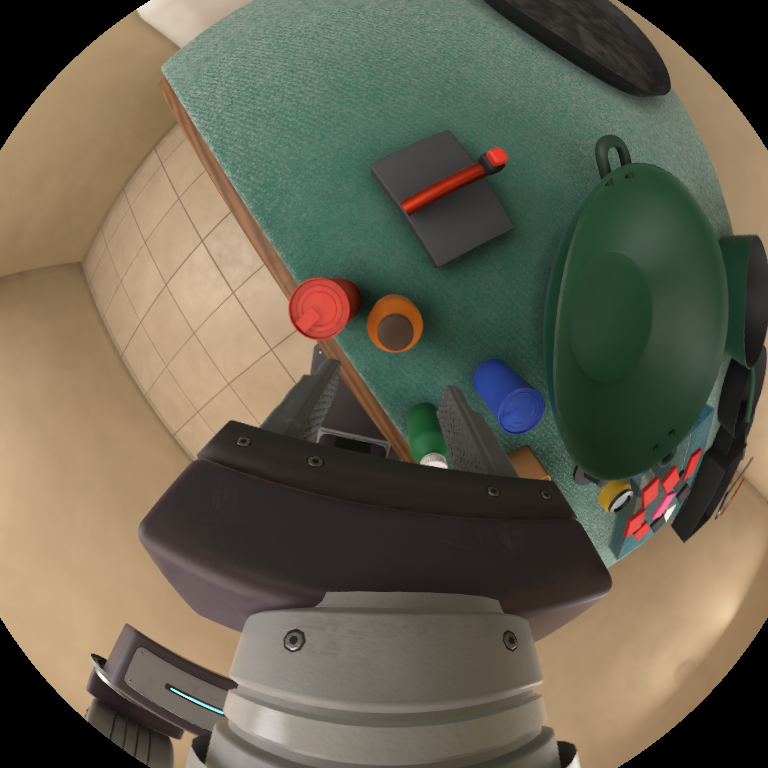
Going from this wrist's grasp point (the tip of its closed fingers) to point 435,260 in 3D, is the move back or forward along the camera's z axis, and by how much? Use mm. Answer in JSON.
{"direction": "forward", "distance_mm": 113}

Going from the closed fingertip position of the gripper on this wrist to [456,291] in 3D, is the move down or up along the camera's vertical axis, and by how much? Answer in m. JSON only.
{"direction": "up", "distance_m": 0.127}

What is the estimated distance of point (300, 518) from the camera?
0.048m

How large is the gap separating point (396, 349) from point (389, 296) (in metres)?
0.088

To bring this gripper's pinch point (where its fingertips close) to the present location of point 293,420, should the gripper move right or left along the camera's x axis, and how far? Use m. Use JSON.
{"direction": "left", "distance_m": 0.039}

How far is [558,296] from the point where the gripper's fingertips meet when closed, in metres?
0.175

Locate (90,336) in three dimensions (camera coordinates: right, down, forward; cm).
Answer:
(-180.6, -29.2, 93.7)

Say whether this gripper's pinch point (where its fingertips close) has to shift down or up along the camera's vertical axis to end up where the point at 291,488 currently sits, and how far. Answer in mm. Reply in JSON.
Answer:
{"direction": "down", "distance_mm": 21}

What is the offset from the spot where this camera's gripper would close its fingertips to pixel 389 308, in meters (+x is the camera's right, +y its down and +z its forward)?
(0.001, -0.079, 0.079)

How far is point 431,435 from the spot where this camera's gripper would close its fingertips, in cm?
15.5

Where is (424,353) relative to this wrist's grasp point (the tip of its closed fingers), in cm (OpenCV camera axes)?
(5.2, -4.6, 18.8)

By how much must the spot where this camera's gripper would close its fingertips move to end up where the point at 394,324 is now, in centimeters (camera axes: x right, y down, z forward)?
(0.5, -5.7, 5.6)

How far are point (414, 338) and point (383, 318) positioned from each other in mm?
46

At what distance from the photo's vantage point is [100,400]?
91.8 centimetres

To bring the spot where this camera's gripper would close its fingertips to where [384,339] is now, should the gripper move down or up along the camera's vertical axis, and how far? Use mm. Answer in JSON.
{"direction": "up", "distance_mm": 44}

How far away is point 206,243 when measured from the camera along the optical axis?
0.934m

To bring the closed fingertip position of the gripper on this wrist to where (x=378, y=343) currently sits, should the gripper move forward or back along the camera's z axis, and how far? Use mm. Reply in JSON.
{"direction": "forward", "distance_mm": 97}

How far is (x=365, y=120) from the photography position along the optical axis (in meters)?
0.247

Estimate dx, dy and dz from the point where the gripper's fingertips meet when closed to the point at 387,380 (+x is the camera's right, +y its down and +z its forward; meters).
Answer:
(0.000, -0.008, 0.205)
